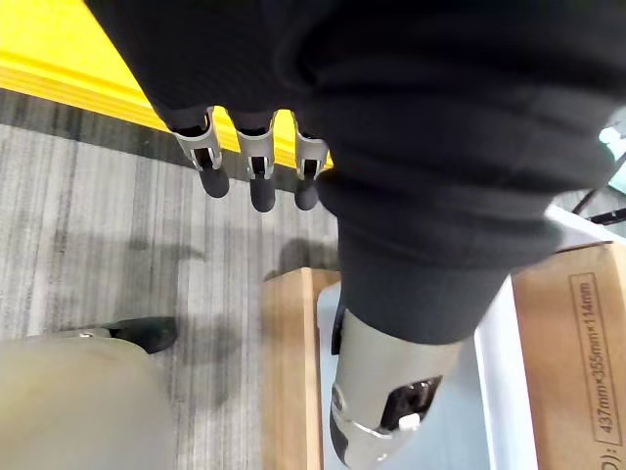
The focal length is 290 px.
| the cardboard box at (552, 323) range from camera (meters) | 0.246 |
| point (227, 437) distance from lens (meters) | 0.608 |
| point (100, 243) camera distance (meters) | 0.562 |
| d(point (253, 305), the cardboard box at (552, 323)) (meters) | 0.551 |
| point (52, 300) observed depth (meters) | 0.520 |
| depth of point (348, 371) (meters) | 0.089 |
| true distance point (573, 439) to point (52, 300) (meters) | 0.731 |
